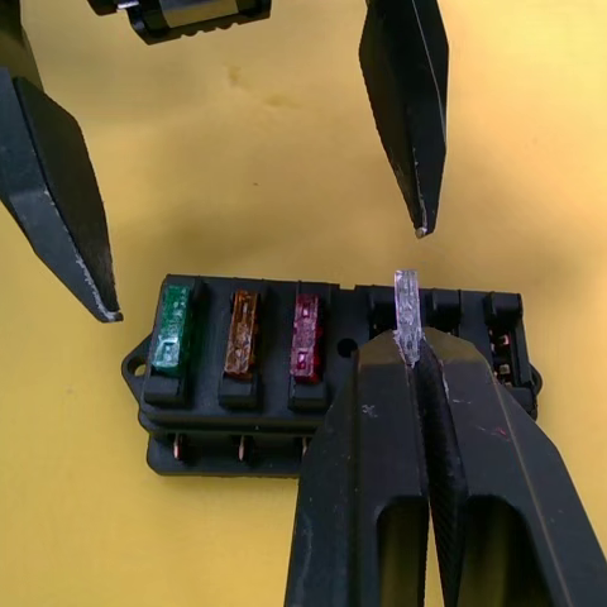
> Which direction, right or left, gets the teal fuse at pixel 168,357 over to the pale grey translucent fuse at pixel 407,291?
right
> In this wrist-camera shot, is the pale grey translucent fuse at pixel 407,291 to the right or the left of the black fuse box at pixel 210,420?
right
> In the image, to move the black fuse box at pixel 210,420 to the pale grey translucent fuse at pixel 407,291, is the direction down or up?
up
